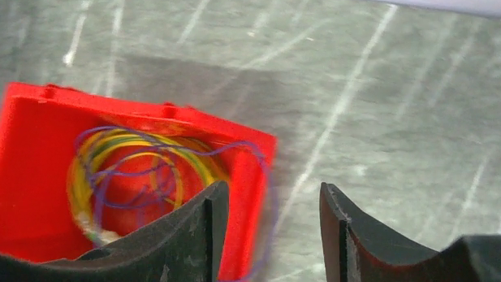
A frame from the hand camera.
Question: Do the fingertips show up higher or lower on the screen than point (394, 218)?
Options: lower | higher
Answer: higher

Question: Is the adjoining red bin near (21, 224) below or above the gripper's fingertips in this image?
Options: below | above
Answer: below

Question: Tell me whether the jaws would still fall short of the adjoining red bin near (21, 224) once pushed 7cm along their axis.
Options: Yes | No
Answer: No

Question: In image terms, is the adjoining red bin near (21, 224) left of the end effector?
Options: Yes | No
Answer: Yes

